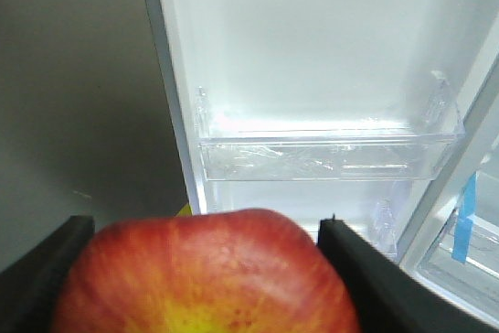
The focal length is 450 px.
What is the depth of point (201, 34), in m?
0.458
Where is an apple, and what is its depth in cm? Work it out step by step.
Pixel: (234, 291)
Edges: (61, 290), (346, 290)
Span in the image = 346 - 61 = 285 px
True span ≈ 5.8 cm
Depth = focal length * true span / span in the image = 450 * 5.8 / 285 = 9.2 cm
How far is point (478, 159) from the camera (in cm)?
63.6
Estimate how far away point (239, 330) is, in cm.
8.3
